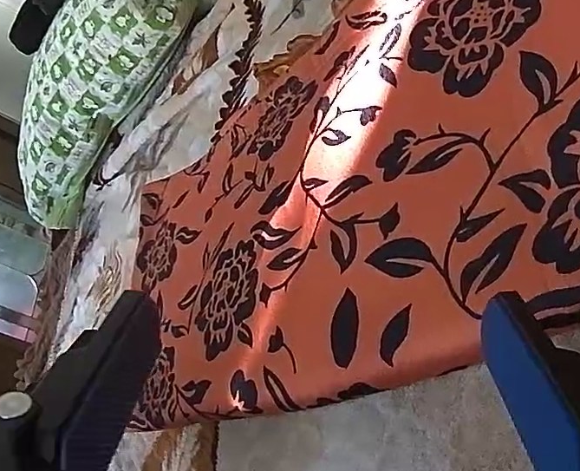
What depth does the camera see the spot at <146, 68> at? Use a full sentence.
The range from the camera to the spot at <146, 68> is 733mm.
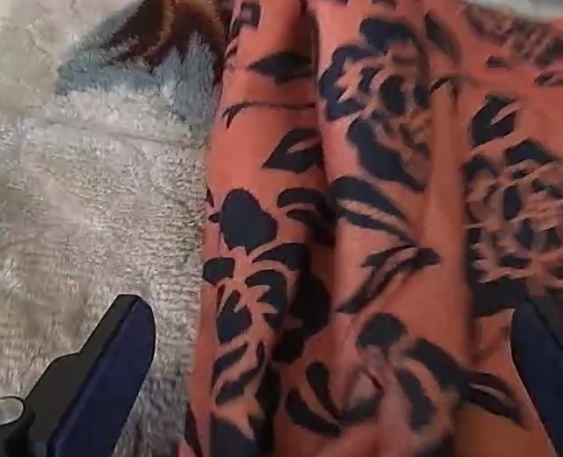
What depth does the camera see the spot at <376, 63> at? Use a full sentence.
The range from the camera to the spot at <376, 63> is 150mm.
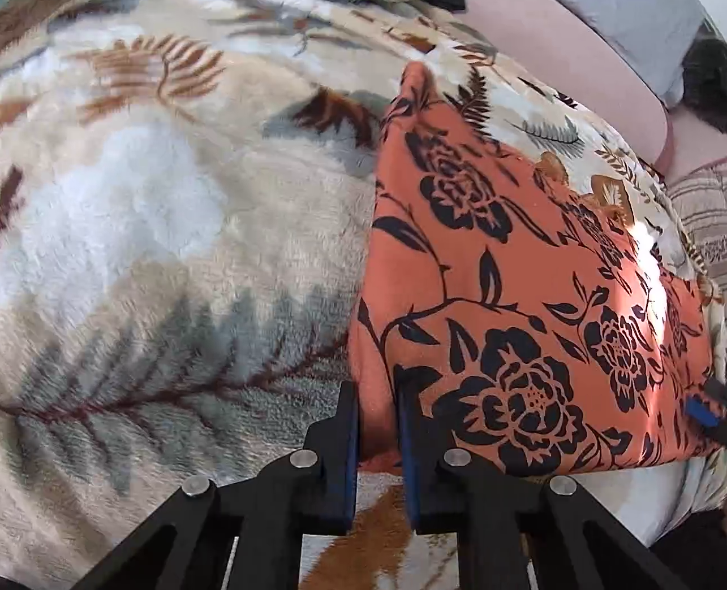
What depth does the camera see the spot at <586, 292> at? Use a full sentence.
The range from the camera to the spot at <586, 292> is 193mm.
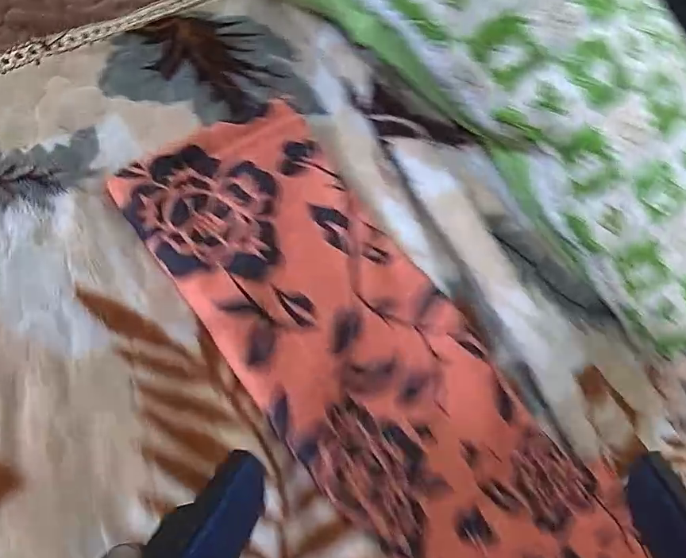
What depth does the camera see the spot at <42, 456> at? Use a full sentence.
The range from the camera to the spot at <42, 456> is 133mm.
